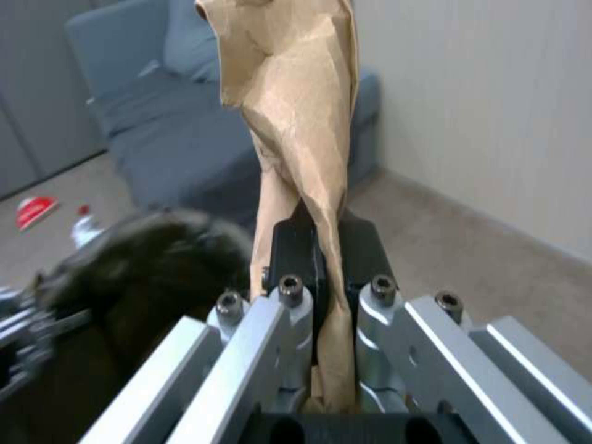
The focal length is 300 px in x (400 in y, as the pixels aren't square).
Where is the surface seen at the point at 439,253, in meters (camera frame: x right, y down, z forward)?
(0.391, 0.061, 0.832)

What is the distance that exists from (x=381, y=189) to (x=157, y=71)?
1.24 metres

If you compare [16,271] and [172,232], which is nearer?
[172,232]

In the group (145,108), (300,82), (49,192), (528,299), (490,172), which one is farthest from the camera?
(49,192)

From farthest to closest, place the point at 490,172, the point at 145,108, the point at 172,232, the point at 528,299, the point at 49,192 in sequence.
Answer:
the point at 49,192
the point at 145,108
the point at 490,172
the point at 528,299
the point at 172,232

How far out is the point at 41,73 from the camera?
159.8 centimetres

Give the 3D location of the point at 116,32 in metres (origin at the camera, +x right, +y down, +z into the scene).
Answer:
(-0.962, -0.762, 1.599)

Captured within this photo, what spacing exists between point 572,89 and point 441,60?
30.1 centimetres

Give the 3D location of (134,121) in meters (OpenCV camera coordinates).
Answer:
(-0.572, -0.269, 1.060)

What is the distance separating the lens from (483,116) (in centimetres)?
81.7

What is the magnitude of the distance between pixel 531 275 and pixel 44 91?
222.7cm

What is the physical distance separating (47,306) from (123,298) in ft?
0.17

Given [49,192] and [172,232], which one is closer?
[172,232]

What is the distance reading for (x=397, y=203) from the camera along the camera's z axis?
3.324ft

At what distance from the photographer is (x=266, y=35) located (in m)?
0.14

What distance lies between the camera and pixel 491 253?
0.80m

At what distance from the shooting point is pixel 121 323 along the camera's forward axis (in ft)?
0.86

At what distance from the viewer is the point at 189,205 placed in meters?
0.70

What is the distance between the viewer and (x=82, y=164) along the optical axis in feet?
5.92

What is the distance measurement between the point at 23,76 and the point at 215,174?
157.3 centimetres

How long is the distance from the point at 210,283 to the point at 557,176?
84.9 centimetres

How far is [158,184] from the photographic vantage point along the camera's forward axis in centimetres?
70.2

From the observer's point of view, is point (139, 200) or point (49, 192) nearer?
point (139, 200)
